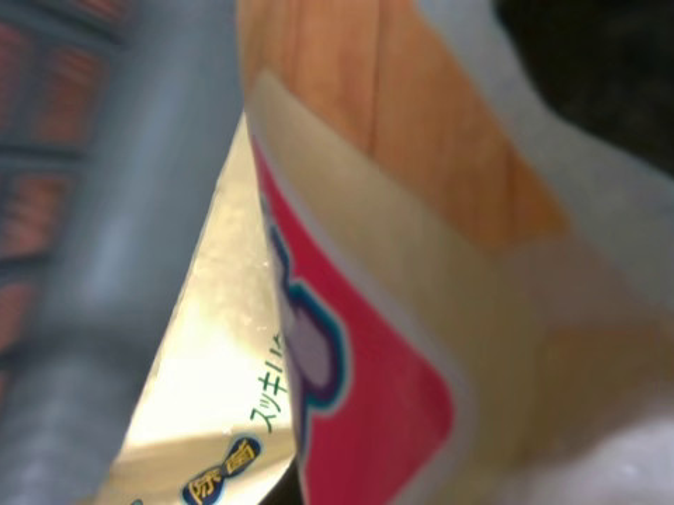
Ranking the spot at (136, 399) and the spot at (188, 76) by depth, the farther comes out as the spot at (136, 399).
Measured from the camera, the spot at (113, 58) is 137 millimeters away.
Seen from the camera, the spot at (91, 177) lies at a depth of 151 millimeters.
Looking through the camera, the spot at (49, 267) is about 157 millimeters away.
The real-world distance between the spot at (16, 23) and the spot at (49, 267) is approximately 74 millimeters.
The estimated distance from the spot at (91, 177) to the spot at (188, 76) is 44 millimeters.
